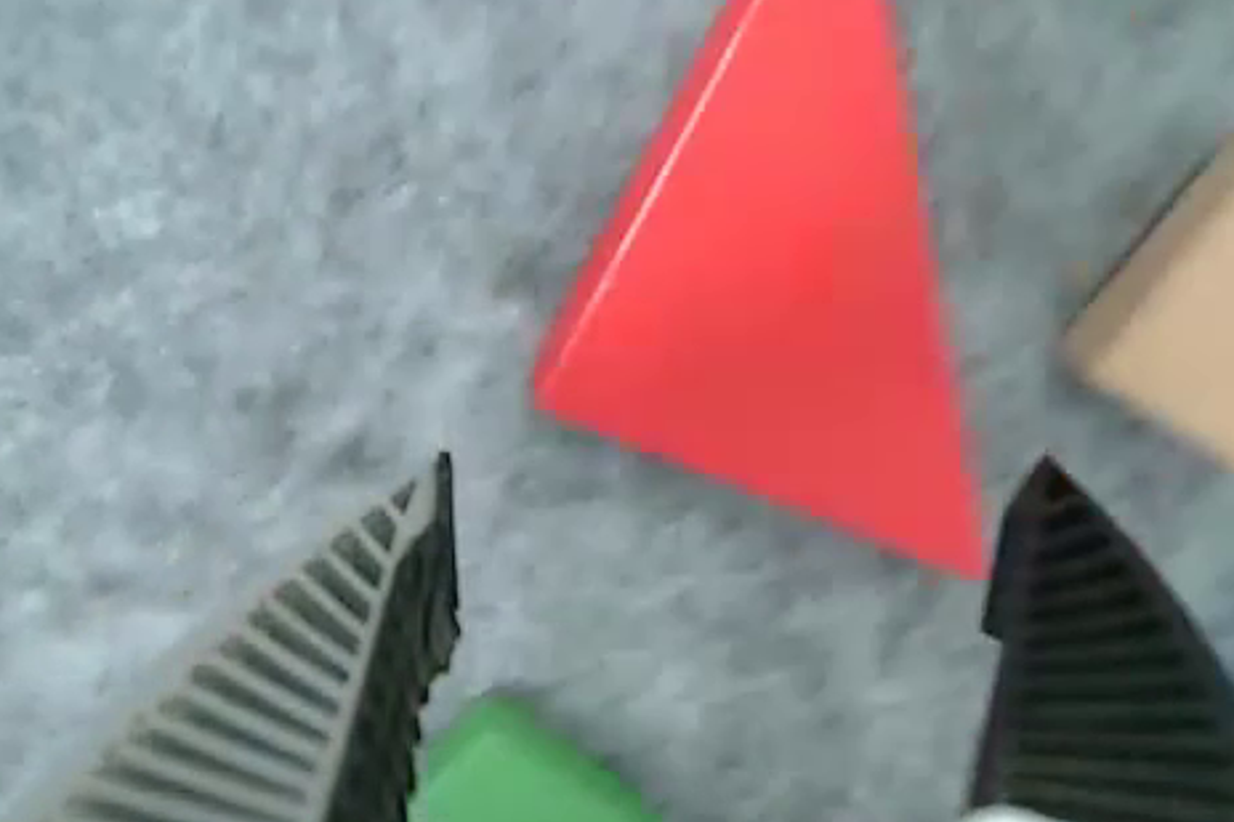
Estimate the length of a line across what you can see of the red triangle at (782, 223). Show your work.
True size ≈ 4.4 cm
Edges: (589, 258), (924, 199)
Size in pixels = √((924 − 589)² + (258 − 199)²) = 340 px
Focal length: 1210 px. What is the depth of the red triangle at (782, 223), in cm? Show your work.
Distance = focal length × true size ÷ size in pixels = 1210 × 4.4 ÷ 340 = 15.7 cm
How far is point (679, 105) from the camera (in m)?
0.146
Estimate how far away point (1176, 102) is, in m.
0.153
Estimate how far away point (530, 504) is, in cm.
16.0
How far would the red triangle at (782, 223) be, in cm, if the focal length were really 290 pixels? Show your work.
Distance = focal length × true size ÷ size in pixels = 290 × 4.4 ÷ 340 = 3.8 cm
